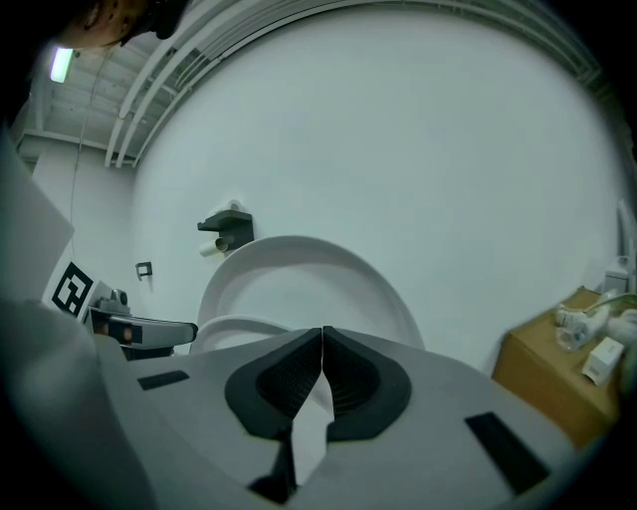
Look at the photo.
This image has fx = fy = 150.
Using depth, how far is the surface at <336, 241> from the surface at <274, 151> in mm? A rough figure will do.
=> 349 millimetres
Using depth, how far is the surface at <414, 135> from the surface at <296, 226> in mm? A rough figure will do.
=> 400 millimetres
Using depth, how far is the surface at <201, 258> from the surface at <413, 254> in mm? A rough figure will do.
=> 743 millimetres
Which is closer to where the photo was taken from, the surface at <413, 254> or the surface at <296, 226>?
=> the surface at <413, 254>
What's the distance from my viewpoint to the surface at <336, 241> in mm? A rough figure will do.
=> 366 millimetres
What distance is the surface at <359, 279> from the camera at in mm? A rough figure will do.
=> 173 millimetres
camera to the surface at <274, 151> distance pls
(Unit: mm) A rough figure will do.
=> 411 millimetres
